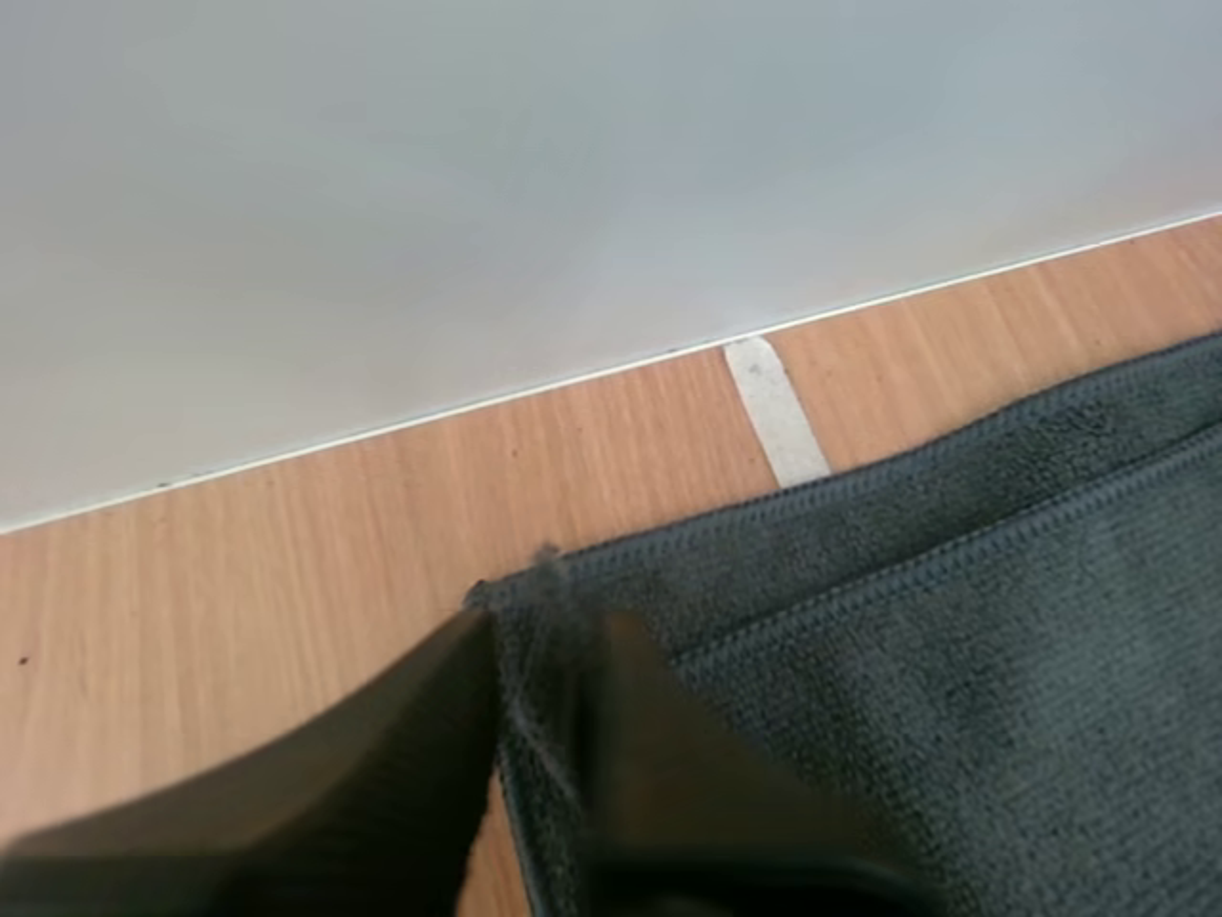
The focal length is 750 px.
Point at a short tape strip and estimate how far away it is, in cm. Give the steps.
Position in the image: (776, 411)
Edge pixels: (743, 338), (805, 480)
Span in pixels = √((805 - 743)² + (480 - 338)²) = 155 px
True span ≈ 3.4 cm
Depth = focal length · true span / span in pixels = 750 · 3.4 / 155 = 16.5 cm
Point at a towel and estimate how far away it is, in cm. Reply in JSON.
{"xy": [993, 612], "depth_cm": 13.7}
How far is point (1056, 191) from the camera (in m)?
0.15
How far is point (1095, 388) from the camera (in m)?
0.15
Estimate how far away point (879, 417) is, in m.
0.16
